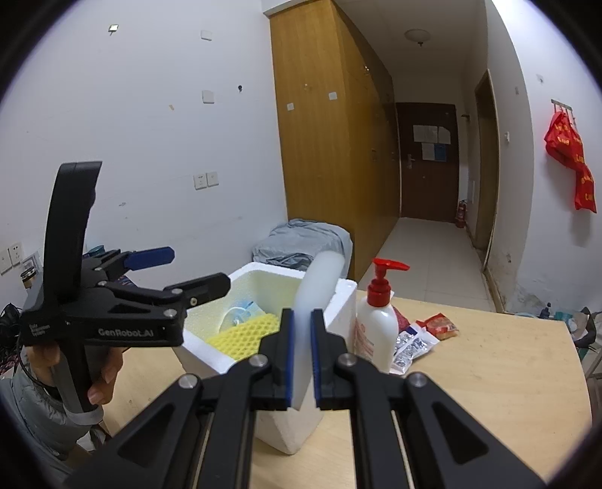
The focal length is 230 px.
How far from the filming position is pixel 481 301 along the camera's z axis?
1463mm

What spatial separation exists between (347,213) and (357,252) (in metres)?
0.359

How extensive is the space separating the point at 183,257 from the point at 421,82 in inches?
164.68

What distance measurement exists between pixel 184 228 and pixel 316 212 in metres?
1.022

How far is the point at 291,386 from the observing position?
73mm

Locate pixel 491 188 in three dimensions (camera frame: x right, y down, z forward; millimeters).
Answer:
(2214, -790, 1914)

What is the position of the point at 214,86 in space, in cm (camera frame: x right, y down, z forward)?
(-54.1, -105.5, 106.9)

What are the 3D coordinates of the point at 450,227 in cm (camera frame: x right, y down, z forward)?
(242.5, -47.6, 318.9)

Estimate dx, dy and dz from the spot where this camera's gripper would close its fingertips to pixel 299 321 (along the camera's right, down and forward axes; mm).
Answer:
(-2, 1, -1)

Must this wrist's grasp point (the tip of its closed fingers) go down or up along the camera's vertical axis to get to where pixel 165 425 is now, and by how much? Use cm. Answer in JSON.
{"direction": "down", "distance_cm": 1.9}

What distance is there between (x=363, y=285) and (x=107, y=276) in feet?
6.418

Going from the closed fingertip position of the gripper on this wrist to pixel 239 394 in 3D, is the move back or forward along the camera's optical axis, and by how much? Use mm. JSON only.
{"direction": "back", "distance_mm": 68}

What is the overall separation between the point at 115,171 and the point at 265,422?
3.702 ft

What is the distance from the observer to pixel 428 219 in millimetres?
3571

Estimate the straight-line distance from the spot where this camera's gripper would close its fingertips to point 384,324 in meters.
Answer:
0.146

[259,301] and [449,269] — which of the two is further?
[449,269]

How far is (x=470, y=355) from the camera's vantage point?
297mm

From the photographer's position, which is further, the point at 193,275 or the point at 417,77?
the point at 417,77

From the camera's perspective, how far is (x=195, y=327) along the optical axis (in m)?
0.258

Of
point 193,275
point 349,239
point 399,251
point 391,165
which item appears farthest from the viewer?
point 391,165

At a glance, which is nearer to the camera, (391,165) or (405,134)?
(391,165)

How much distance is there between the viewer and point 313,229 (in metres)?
1.718

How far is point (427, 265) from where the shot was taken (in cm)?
214.8

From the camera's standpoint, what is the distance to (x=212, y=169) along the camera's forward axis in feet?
4.024

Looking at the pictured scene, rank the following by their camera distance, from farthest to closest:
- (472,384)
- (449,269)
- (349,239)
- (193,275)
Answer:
(449,269), (349,239), (193,275), (472,384)

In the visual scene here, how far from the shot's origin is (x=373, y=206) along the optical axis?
2116 mm

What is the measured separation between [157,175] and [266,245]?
884mm
